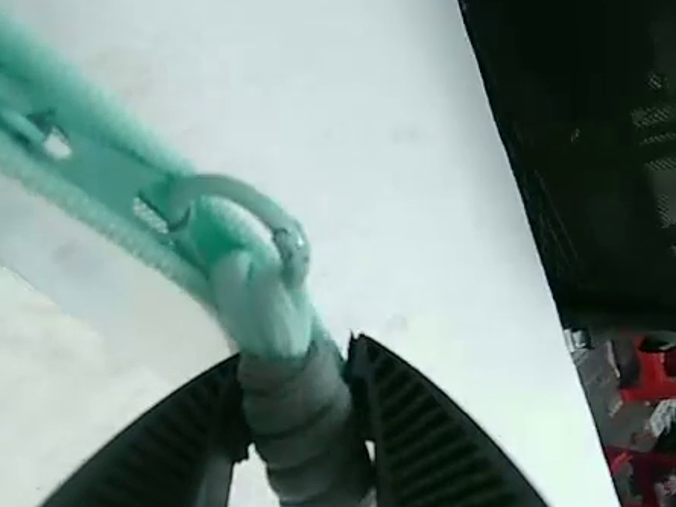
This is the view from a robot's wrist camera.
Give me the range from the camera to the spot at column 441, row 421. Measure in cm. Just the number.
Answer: 11.7
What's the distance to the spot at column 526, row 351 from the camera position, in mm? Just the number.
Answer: 537
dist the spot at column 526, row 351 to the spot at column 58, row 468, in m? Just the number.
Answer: 0.362
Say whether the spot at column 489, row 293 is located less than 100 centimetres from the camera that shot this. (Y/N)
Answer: Y
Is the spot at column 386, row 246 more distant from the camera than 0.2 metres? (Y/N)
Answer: Y
